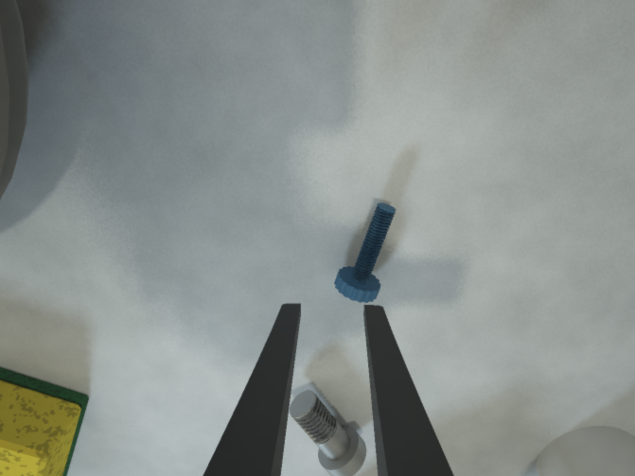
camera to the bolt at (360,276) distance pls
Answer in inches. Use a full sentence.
The bolt at (360,276) has a depth from the camera of 6.1 inches.
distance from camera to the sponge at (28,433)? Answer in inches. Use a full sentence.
From where the picture was taken, the sponge at (28,433) is about 7.0 inches away.
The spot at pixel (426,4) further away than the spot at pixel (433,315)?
no
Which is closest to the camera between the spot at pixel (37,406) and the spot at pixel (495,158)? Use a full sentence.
Looking at the spot at pixel (37,406) and the spot at pixel (495,158), what sits nearer the lens is the spot at pixel (495,158).
